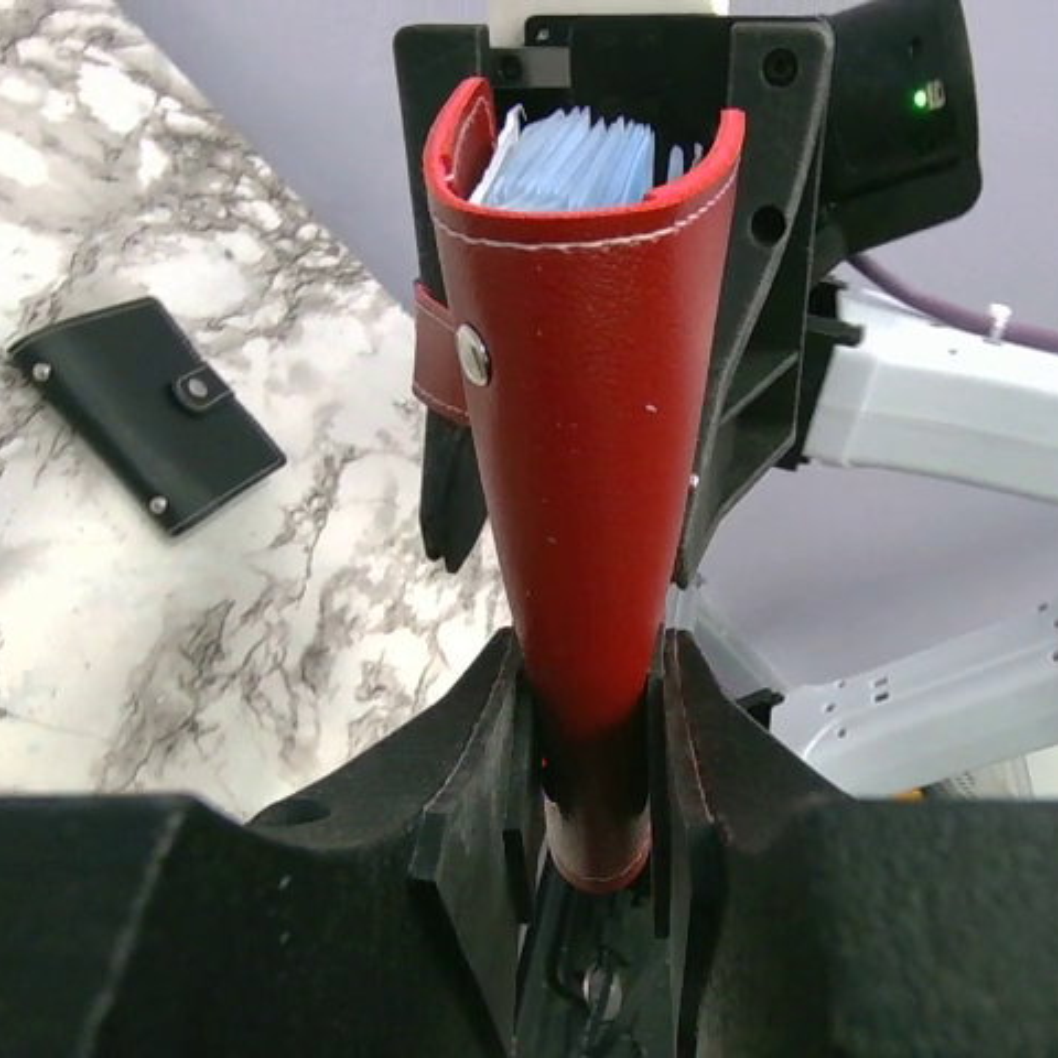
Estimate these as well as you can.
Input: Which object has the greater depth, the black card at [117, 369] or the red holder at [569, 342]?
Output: The black card
